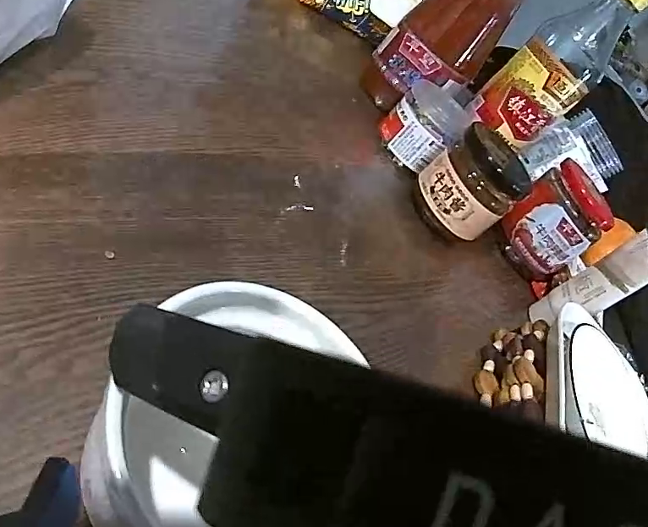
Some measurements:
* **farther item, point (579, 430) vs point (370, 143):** point (370, 143)
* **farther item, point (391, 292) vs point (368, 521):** point (391, 292)
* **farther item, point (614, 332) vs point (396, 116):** point (614, 332)
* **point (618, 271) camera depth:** 12.5 inches
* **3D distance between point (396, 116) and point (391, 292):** 5.5 inches
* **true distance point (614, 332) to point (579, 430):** 11.8 inches
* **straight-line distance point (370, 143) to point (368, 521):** 13.2 inches
